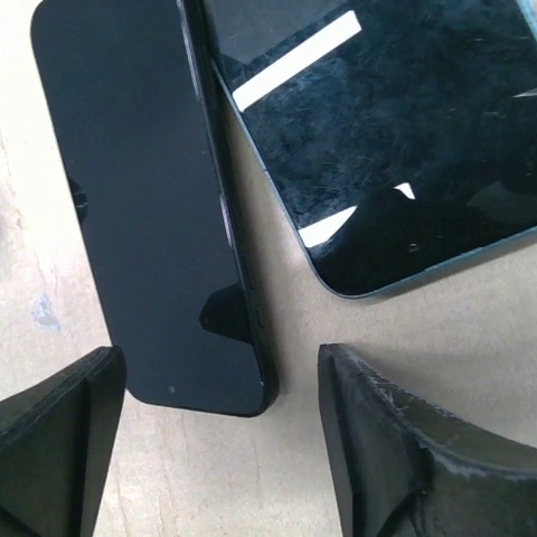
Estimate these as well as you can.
In the direction the gripper is pointing, how far off is the phone at (140,137), in centimeters? A rough figure will do.
5 cm.

what sideways move puts the gripper in line with the phone at (140,137), in centimeters? A rough figure will do.
Left 3 cm.

